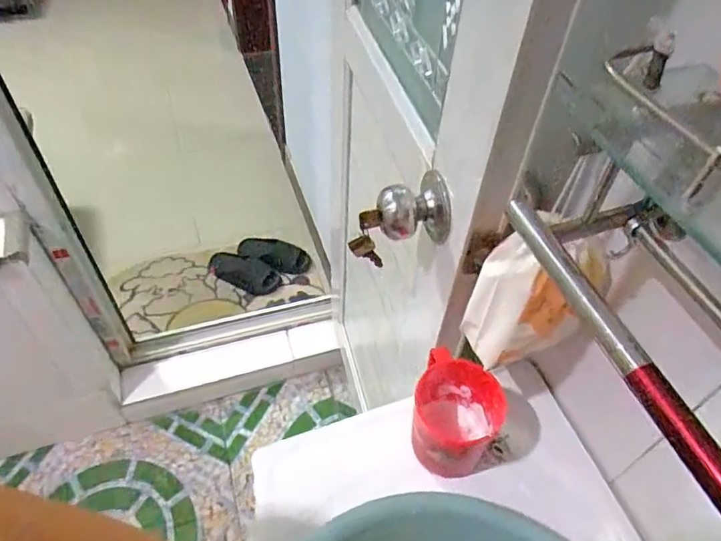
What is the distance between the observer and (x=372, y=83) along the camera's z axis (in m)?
1.181

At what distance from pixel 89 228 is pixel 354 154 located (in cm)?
98.4

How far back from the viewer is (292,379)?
138.7 centimetres

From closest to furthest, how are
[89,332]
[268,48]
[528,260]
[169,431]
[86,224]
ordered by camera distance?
[528,260] < [268,48] < [89,332] < [169,431] < [86,224]

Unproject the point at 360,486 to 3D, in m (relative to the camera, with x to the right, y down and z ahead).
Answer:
(0.000, 0.225, 0.552)

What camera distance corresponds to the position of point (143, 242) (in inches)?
68.64

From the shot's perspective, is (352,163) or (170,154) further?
(170,154)

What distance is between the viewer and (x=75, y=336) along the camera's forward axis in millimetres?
1179

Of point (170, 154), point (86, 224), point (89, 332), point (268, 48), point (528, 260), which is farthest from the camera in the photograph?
point (86, 224)

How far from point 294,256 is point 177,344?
530 mm

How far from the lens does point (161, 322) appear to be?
64.47 inches

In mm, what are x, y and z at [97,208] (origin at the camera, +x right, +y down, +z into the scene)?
(-869, -204, 1747)

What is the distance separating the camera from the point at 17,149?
2.890 ft

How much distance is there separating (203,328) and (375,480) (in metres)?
0.914

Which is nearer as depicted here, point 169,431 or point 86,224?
point 169,431

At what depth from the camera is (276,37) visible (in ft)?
3.128

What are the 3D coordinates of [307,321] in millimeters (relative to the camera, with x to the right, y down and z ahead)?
(-143, 137, 1422)

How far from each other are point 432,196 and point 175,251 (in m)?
1.392

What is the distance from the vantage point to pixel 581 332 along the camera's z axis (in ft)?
1.527

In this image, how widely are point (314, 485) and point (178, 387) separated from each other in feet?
2.831

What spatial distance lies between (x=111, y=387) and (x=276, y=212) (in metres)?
0.708

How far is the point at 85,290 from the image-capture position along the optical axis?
112.6 cm

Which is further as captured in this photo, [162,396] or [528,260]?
[162,396]
